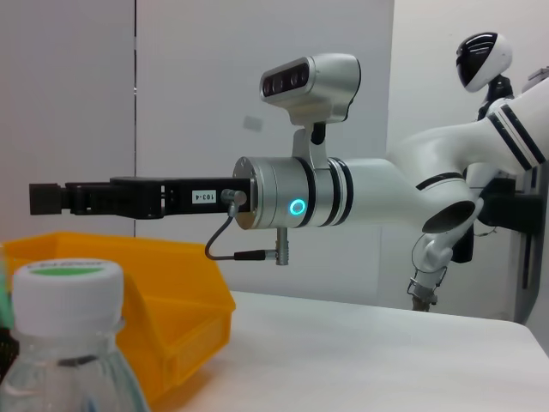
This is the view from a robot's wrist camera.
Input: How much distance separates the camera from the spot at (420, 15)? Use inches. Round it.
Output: 94 inches
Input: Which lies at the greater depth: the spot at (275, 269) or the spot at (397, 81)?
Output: The spot at (397, 81)
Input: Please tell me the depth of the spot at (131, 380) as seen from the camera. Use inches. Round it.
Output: 7 inches
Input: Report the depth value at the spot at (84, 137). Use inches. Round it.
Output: 29 inches
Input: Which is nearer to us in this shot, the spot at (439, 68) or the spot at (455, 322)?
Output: The spot at (455, 322)
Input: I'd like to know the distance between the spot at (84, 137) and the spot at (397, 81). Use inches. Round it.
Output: 77 inches
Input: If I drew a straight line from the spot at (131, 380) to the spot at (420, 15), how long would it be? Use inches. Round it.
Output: 99 inches
